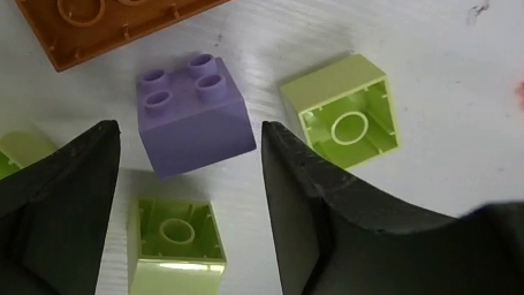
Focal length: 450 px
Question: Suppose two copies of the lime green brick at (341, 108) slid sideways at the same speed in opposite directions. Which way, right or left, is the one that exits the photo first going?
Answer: right

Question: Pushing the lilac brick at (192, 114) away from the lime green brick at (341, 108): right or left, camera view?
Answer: left

